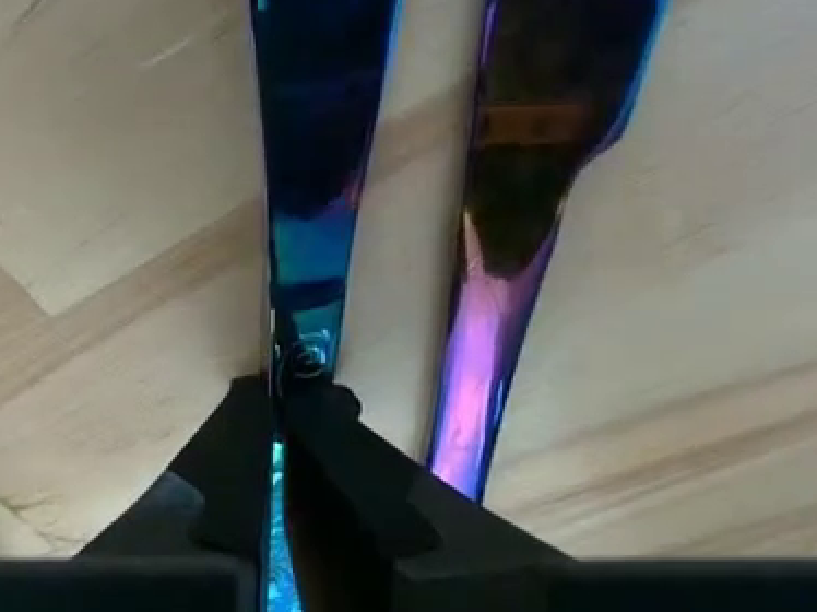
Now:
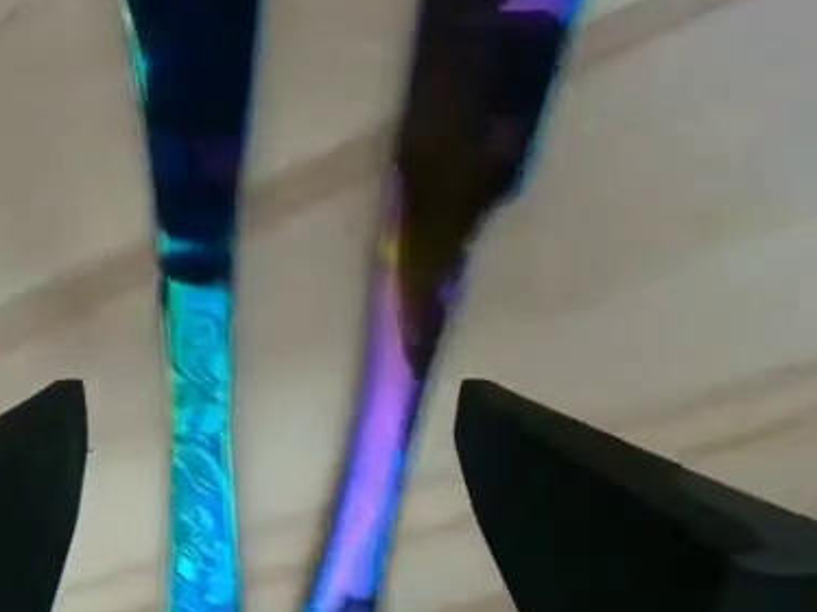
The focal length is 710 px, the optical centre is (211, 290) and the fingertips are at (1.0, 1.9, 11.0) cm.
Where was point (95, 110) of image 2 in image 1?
[138, 96]
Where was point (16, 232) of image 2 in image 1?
[68, 234]
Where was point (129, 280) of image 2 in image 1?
[197, 273]
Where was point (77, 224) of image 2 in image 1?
[130, 219]
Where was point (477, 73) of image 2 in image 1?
[557, 25]
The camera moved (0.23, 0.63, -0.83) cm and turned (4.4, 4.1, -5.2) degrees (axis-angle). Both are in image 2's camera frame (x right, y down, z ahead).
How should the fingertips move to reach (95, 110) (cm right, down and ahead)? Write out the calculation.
Same point in image 1: (138, 96)
Lens distortion: small
With the camera's turn undone = (138, 96) rotated by (-4.4, -4.1, 5.2) degrees = (103, 144)
Shift in y = 144 - 110 = 34 px
Pixels from centre = 144 - 290 = -146 px
Depth = (focal length * move down - pixels from centre * move ahead) / shift = (710 * 0.63 - (-146) * (-0.83)) / 34 = (447.3 - 121.18) / 34 = 326.12 / 34 = 9.6 cm
Right of the camera = (x - centre x) * depth / focal length = (95 - 211) * 9.6 / 710 = -1.6 cm
Down from the camera = (y - centre y) * depth / focal length = (110 - 290) * 9.6 / 710 = -2.4 cm
From the fingertips = (right, down, depth) - fingertips = (-1.6, -2.4, 9.6) - (1.0, 1.9, 11.0) = (-2.6, -4.3, -1.4) cm
Is that point where the fingertips would close? no
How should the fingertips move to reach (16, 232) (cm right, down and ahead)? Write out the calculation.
Same point in image 1: (68, 234)
Lens distortion: small
With the camera's turn undone = (68, 234) rotated by (-4.4, -4.1, 5.2) degrees = (18, 273)
Shift in y = 273 - 232 = 41 px
Pixels from centre = 273 - 290 = -17 px
Depth = (focal length * move down - pixels from centre * move ahead) / shift = (710 * 0.63 - (-17) * (-0.83)) / 41 = (447.3 - 14.11) / 41 = 433.19 / 41 = 10.6 cm
Right of the camera = (x - centre x) * depth / focal length = (16 - 211) * 10.6 / 710 = -2.9 cm
Down from the camera = (y - centre y) * depth / focal length = (232 - 290) * 10.6 / 710 = -0.9 cm
From the fingertips = (right, down, depth) - fingertips = (-2.9, -0.9, 10.6) - (1.0, 1.9, 11.0) = (-3.9, -2.8, -0.4) cm
Is that point where the fingertips would close? no
